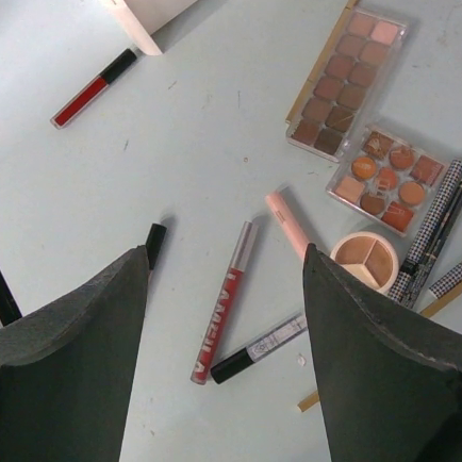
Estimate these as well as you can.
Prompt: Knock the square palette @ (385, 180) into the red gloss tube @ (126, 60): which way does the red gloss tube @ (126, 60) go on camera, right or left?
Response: left

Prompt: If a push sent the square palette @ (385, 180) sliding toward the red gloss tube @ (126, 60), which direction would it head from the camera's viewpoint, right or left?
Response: left

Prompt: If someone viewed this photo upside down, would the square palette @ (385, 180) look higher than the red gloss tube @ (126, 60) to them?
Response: yes

